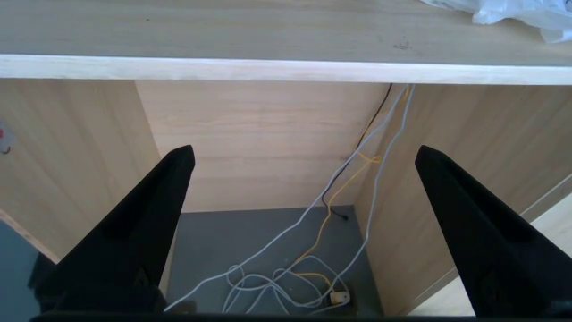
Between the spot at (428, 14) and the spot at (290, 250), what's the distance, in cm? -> About 97.3 cm
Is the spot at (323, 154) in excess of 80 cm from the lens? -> Yep
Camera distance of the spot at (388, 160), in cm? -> About 94.8 cm
